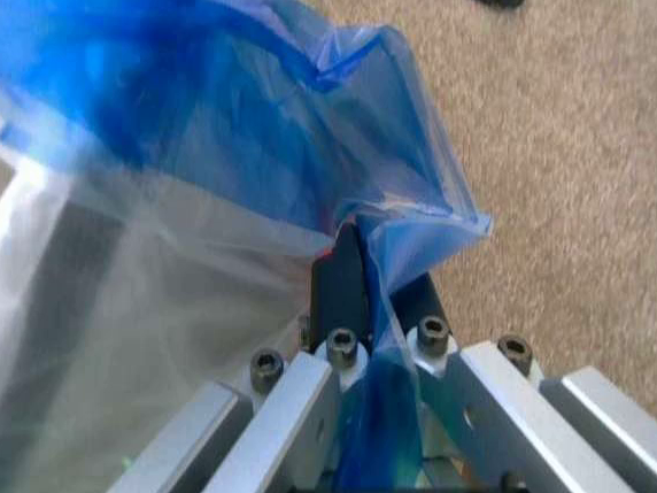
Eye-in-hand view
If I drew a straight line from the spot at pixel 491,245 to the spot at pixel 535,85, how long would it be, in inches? Around 4.4 inches, point to point.
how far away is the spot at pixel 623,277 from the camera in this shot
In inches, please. About 9.9 inches.
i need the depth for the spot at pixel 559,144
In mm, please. About 288 millimetres.
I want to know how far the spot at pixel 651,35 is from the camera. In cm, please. Around 28.9 centimetres.
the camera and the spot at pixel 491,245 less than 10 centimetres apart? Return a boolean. False
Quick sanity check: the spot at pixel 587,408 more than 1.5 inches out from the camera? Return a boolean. True
